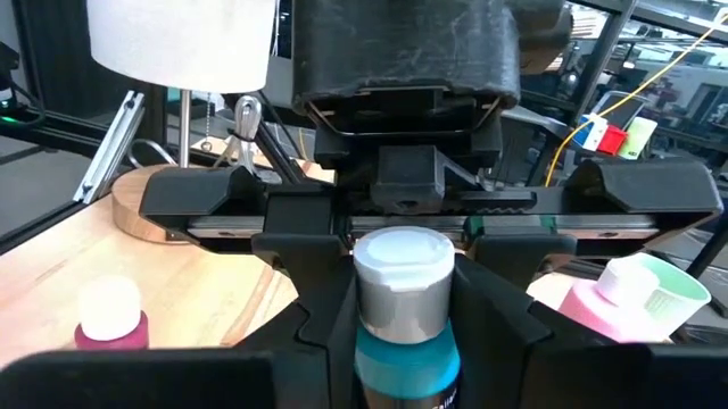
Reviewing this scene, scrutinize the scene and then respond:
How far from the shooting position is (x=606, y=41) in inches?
125.02

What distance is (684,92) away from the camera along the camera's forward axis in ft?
10.350

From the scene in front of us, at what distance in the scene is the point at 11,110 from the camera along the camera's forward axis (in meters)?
0.519

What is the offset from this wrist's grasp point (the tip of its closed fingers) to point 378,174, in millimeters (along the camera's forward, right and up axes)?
(3, -8, 28)

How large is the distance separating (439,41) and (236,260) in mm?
369

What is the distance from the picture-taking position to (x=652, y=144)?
6.931 feet

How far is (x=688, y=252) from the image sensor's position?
303.1 cm

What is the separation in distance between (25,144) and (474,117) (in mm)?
651

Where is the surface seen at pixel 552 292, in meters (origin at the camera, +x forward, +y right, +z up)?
(0.489, 0.242, -0.117)

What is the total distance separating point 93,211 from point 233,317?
0.740 ft

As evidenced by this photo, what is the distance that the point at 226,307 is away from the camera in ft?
1.098

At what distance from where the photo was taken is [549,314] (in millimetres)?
68

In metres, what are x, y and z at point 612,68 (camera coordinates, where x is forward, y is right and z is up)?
(3.268, 2.164, 1.221)

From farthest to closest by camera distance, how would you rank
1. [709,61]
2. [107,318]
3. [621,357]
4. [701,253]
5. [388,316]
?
[709,61], [701,253], [107,318], [388,316], [621,357]

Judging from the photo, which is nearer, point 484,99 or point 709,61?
point 484,99

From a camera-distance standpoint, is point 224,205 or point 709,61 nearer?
point 224,205

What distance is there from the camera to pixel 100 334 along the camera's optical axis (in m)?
0.191

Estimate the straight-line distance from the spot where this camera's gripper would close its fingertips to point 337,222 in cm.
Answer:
3.1

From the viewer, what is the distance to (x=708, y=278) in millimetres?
2717

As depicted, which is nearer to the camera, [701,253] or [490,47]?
[490,47]

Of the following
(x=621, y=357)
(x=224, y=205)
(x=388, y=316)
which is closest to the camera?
(x=621, y=357)

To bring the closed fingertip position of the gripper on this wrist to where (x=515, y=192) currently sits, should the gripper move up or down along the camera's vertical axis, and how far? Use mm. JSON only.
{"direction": "up", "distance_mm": 23}

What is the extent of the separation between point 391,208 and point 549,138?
2438 millimetres

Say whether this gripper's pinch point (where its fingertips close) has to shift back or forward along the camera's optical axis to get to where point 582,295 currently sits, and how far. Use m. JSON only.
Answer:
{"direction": "forward", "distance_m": 0.130}

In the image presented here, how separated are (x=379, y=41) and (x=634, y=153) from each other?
2412 millimetres

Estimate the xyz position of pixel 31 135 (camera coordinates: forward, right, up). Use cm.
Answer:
(50.2, -46.8, 9.5)

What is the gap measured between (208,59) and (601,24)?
3.897 m
